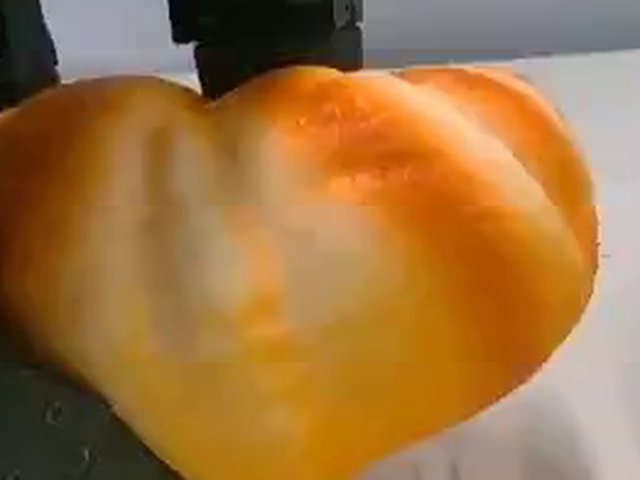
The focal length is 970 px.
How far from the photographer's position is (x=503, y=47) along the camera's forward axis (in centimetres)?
49.5

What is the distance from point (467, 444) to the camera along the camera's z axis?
204mm

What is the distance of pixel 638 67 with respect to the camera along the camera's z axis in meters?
0.472

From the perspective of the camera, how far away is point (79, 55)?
0.502 metres

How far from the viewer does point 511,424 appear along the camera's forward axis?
8.26 inches
